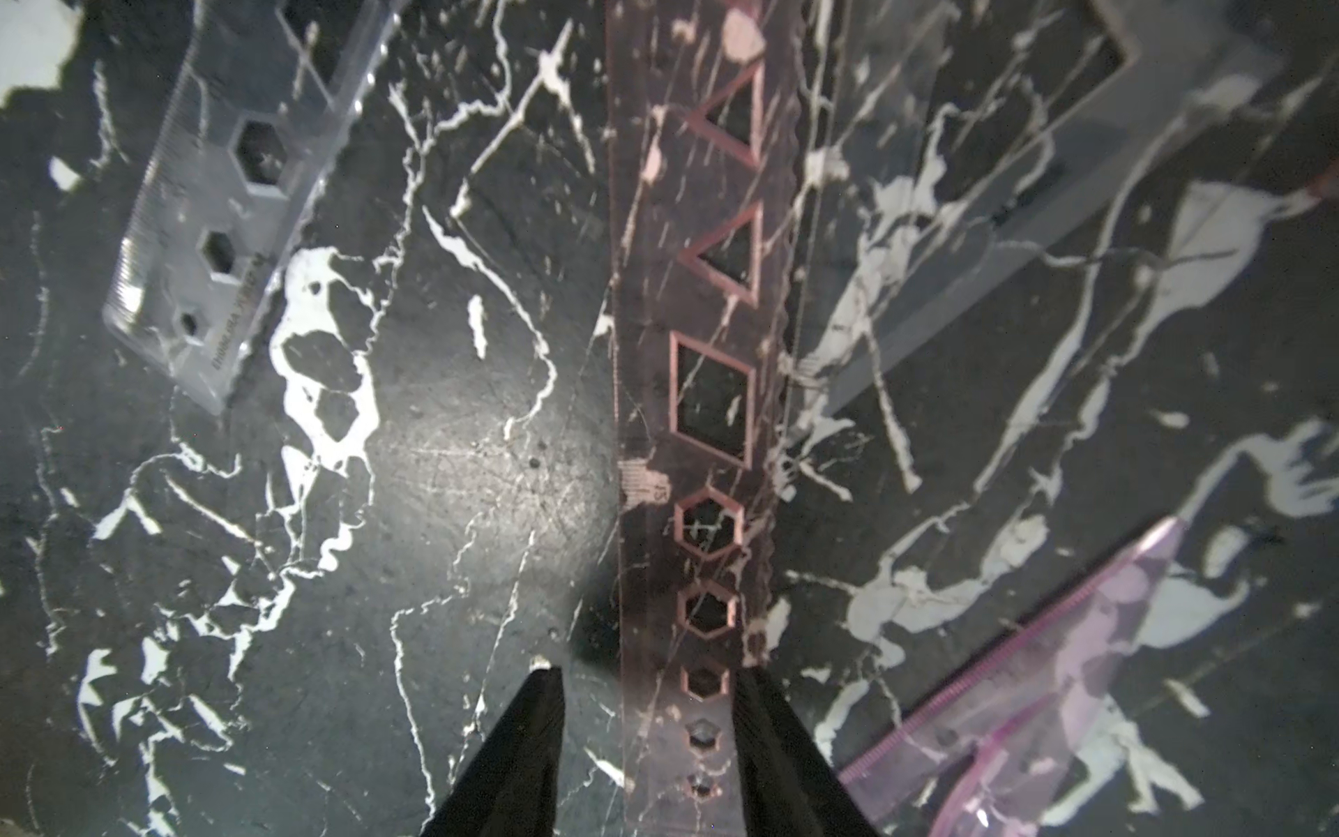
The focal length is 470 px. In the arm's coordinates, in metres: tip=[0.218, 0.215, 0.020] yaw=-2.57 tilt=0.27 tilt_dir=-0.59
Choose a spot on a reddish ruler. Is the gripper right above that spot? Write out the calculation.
Reddish ruler: pixel (694, 347)
Spot straight below the gripper: (678, 651)
Gap right in the picture ≈ 0.002 m
Gap up in the picture ≈ 0.064 m
Picture right, in the arm's axes = (cos(yaw), sin(yaw)) = (cos(-2.57), sin(-2.57)) = (-0.841, -0.541)
Picture up, in the arm's axes = (-sin(yaw), cos(yaw)) = (0.541, -0.841)
Move = gap right * picture right + gap up * picture up = 0.002 * (-0.841, -0.541) + 0.064 * (0.541, -0.841) = (0.033, -0.055) m
New position = tip + move = (0.218, 0.215) + (0.033, -0.055) = (0.251, 0.160) m
Distance to move = sqrt(0.033^2 + (-0.055)^2) = 0.064 m
Lined up (within 0.02 m)? 0.064 >= 0.02, so no
